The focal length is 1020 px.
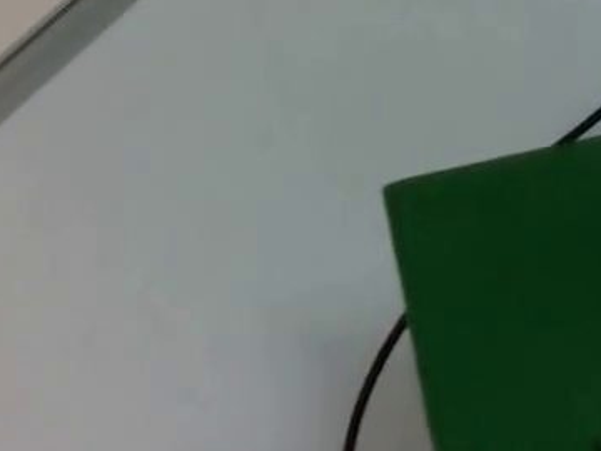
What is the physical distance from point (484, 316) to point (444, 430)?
0.02m

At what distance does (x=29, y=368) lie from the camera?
8.32 inches

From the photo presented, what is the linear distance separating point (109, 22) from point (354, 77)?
0.07m

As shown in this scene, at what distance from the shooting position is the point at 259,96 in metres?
0.24

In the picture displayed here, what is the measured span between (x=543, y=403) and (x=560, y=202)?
1.20 inches

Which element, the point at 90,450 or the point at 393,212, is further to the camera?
the point at 90,450

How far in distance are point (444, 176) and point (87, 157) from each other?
0.12 metres

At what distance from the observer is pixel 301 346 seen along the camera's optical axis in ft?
0.66

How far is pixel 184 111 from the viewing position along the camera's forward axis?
24.3 cm

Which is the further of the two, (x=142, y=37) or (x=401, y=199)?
(x=142, y=37)

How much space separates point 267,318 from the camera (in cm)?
20.5

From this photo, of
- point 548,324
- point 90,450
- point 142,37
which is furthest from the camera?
point 142,37

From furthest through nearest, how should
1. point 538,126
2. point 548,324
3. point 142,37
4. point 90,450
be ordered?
point 142,37, point 538,126, point 90,450, point 548,324

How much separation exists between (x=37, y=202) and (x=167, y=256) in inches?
1.44

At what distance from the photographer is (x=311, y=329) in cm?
20.1

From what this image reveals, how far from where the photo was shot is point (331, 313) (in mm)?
203

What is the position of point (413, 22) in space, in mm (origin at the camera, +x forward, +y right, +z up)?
(244, 27, 49)

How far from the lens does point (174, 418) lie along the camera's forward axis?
0.647 feet

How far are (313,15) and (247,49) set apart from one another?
0.02 meters

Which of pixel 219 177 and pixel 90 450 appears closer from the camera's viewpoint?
pixel 90 450

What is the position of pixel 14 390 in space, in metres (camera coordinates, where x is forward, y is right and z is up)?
(0.209, -0.056, -0.032)

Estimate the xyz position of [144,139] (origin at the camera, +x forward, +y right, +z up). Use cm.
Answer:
(24.1, -3.6, 2.0)

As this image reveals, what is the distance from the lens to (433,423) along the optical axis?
12.8cm
